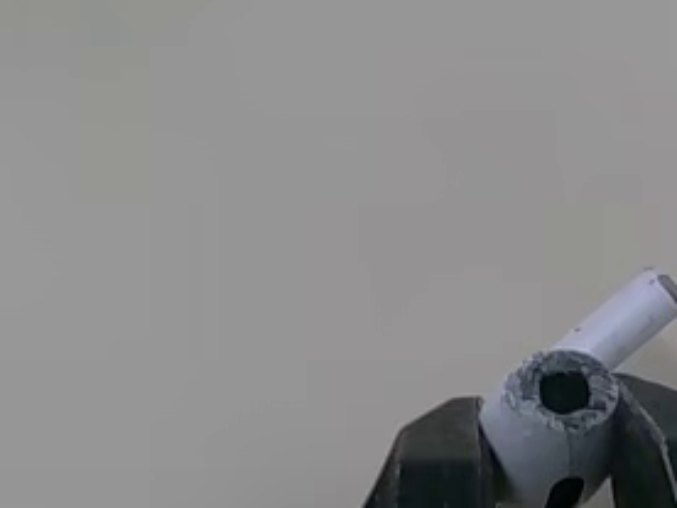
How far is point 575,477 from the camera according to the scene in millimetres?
89

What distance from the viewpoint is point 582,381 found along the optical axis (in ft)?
0.29

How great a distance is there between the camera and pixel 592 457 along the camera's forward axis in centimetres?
8.8

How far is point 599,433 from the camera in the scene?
86 mm
